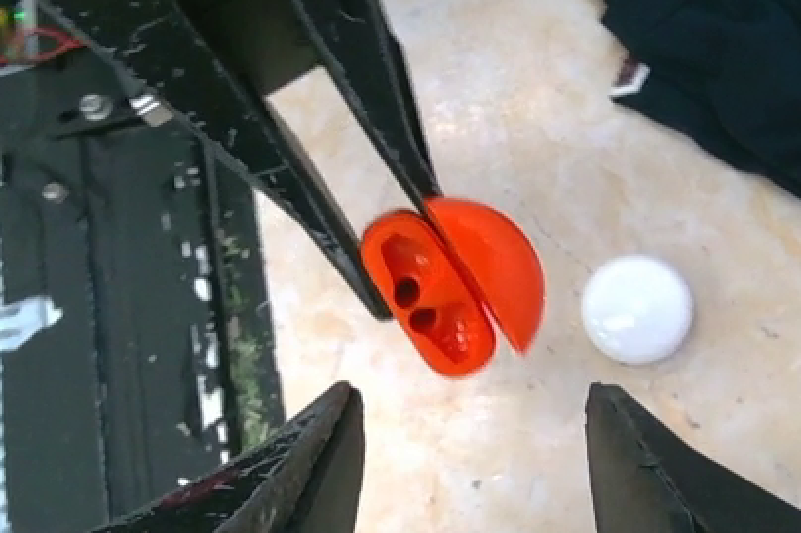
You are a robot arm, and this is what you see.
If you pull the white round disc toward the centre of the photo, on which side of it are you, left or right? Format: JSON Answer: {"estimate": "left"}
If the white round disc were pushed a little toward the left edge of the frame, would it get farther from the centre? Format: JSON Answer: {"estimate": "no"}
